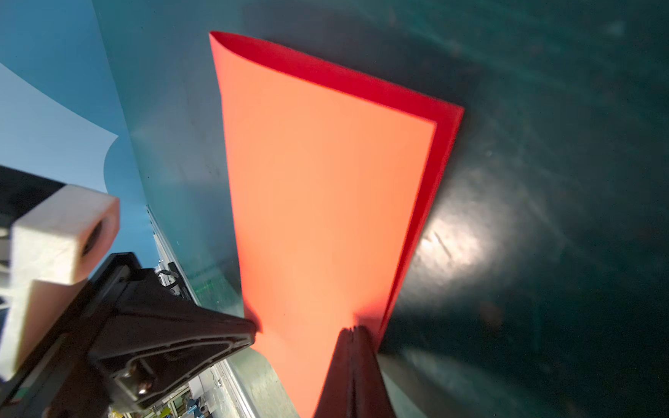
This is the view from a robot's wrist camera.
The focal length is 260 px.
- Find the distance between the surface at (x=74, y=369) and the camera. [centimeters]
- 13.1 centimeters
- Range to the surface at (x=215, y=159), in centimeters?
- 16.9 centimeters
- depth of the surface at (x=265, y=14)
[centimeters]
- 8.2 centimeters
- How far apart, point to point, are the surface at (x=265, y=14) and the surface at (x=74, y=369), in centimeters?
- 16.9 centimeters
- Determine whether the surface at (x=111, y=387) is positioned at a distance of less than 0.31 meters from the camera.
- yes
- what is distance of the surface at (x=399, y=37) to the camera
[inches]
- 2.1 inches
